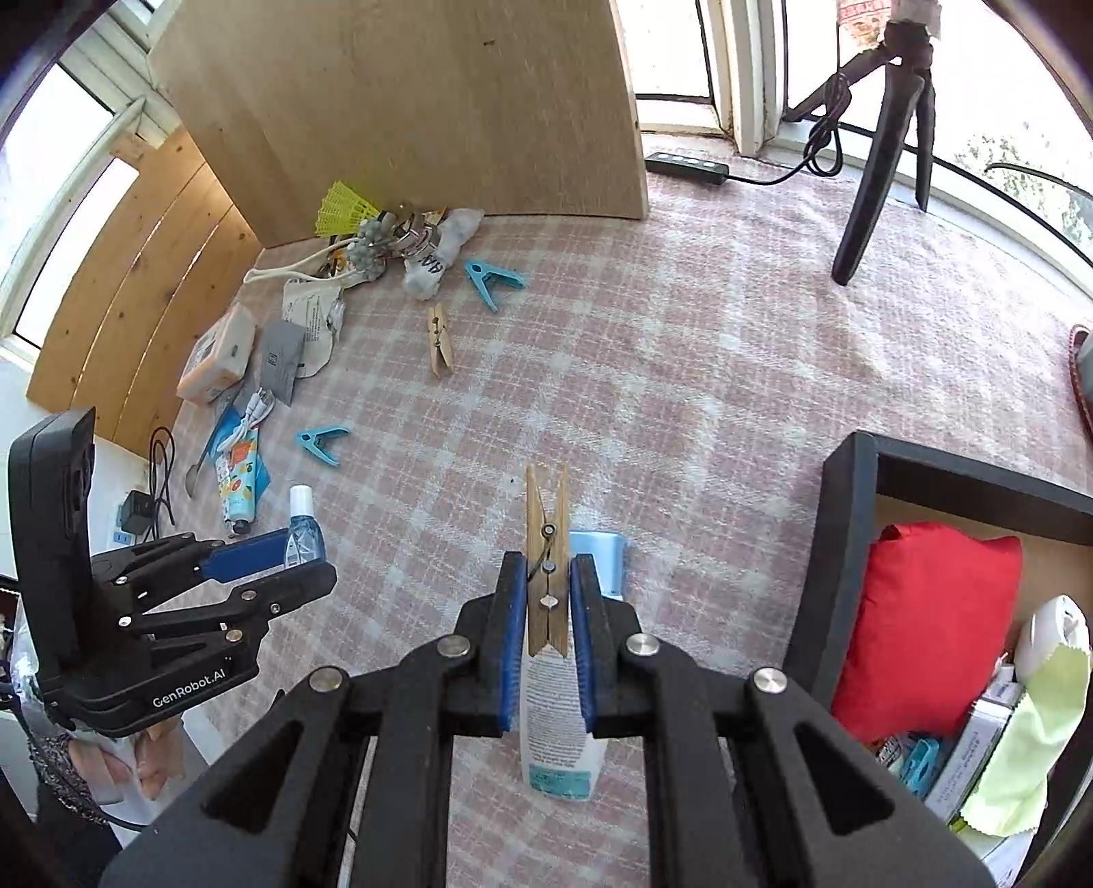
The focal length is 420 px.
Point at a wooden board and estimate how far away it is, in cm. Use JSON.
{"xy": [499, 106], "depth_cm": 18.9}
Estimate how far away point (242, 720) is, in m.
0.246
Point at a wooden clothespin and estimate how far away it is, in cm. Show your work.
Pixel: (548, 531)
Edge pixels: (527, 561), (568, 560)
Apparent span = sqrt((568 - 527)**2 + (561 - 560)**2) = 41 px
True span ~ 1.1 cm
Depth = focal length * true span / apparent span = 420 * 1.1 / 41 = 11.3 cm
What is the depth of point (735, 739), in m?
0.061
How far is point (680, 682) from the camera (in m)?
0.067
